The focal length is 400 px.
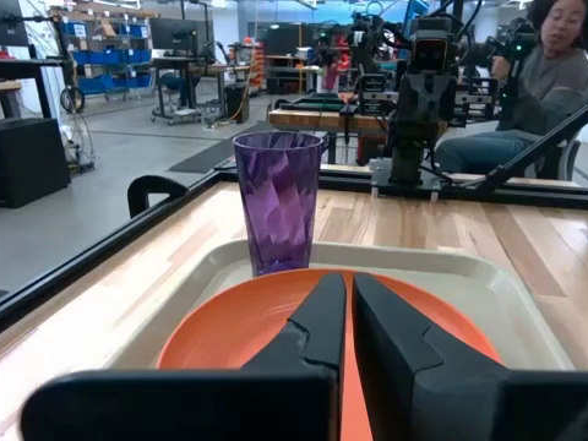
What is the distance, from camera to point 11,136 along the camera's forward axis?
2.814m

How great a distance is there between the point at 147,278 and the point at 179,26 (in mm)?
5489

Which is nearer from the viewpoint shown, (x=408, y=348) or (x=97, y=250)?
(x=408, y=348)

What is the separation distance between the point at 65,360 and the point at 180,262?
17.4 centimetres

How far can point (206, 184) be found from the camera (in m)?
0.746

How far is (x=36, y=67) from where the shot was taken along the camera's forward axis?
11.839ft

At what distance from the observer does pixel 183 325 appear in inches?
12.27

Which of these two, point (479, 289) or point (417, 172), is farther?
point (417, 172)

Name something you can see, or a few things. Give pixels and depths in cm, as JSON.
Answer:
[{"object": "plate", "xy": [233, 331], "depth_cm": 33.4}]

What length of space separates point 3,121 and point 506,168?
3.398m

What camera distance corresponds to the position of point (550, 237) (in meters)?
0.554

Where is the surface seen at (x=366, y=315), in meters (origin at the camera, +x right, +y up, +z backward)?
(0.015, -0.020, -0.081)

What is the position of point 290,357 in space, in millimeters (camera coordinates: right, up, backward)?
(0, -22, -63)

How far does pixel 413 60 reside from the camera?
0.574 meters

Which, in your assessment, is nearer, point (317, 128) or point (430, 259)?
point (430, 259)

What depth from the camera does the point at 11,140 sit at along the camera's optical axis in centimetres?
281.6

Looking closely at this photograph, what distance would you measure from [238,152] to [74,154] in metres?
3.954

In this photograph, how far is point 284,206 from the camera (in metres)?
0.383
